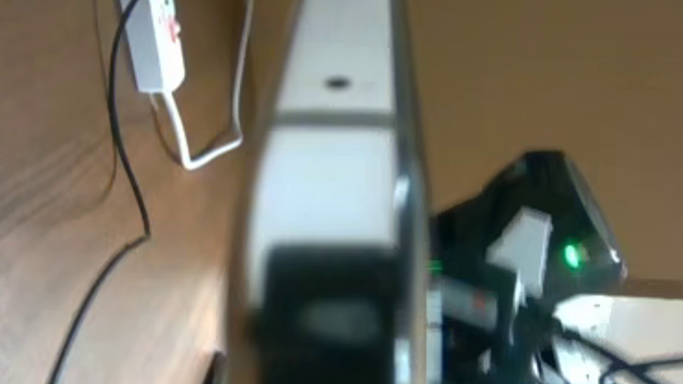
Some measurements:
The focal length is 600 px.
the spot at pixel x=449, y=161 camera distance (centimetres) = 89.9
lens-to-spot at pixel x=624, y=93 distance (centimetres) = 83.0
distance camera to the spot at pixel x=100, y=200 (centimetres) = 45.1
